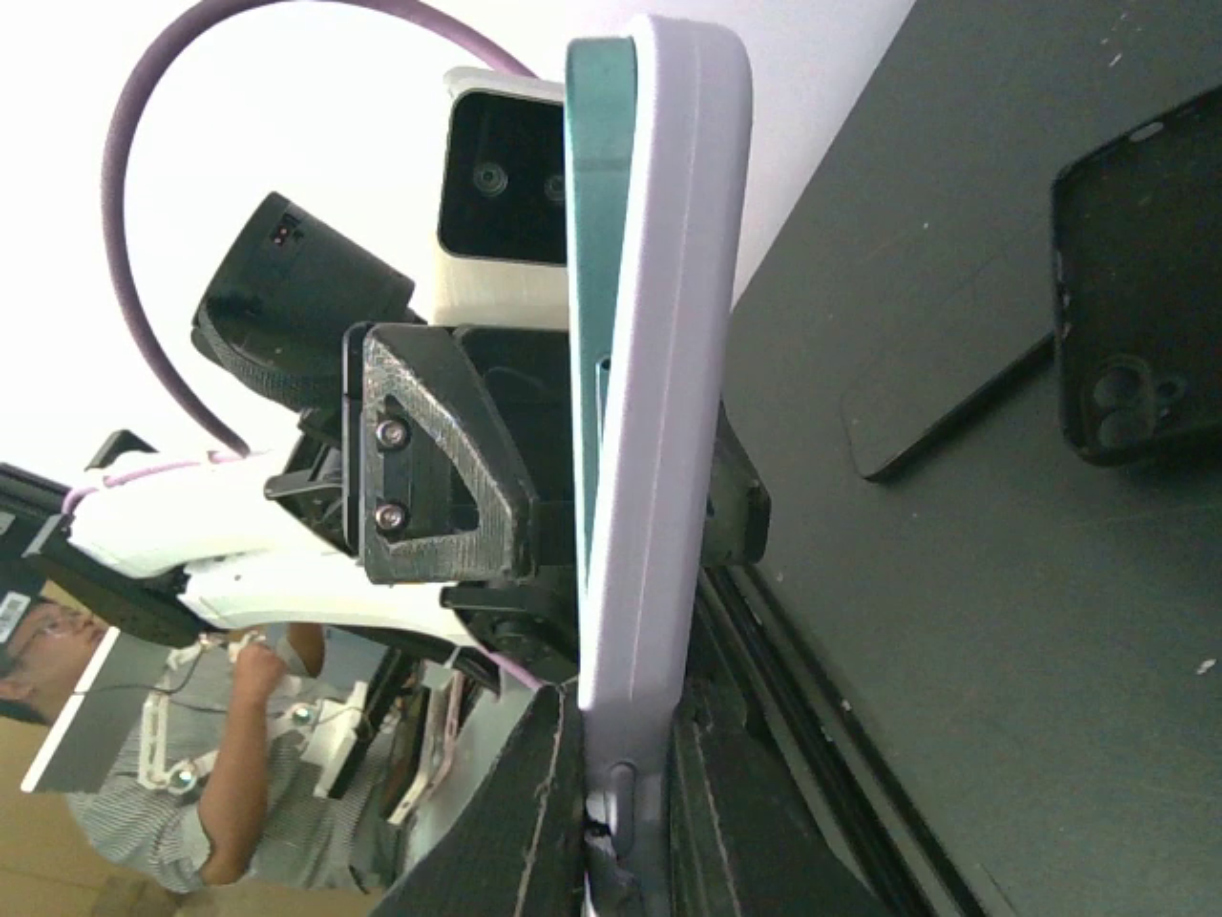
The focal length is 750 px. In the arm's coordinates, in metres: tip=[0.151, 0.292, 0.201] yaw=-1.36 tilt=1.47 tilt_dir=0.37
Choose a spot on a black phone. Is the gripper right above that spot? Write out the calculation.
Black phone: pixel (1138, 201)
Going straight down, the gripper lands: right of the image
Offset right in the image ≈ 0.100 m, after correcting for the viewing angle (in raw pixels, the point is left of the landing spot)
Offset up in the image ≈ 0.247 m
Image right, in the arm's axes = (cos(yaw), sin(yaw)) = (cos(-1.36), sin(-1.36)) = (0.209, -0.978)
Image up, in the arm's axes = (-sin(yaw), cos(yaw)) = (0.978, 0.209)
Move = offset right * image right + offset up * image up = 0.100 * (0.209, -0.978) + 0.247 * (0.978, 0.209) = (0.262, -0.046) m
Target = tip + move = (0.151, 0.292) + (0.262, -0.046) = (0.413, 0.246) m
Distance to move = sqrt(0.262^2 + (-0.046)^2) = 0.266 m
Lined up (within 0.02 m)? 0.266 >= 0.02, so no
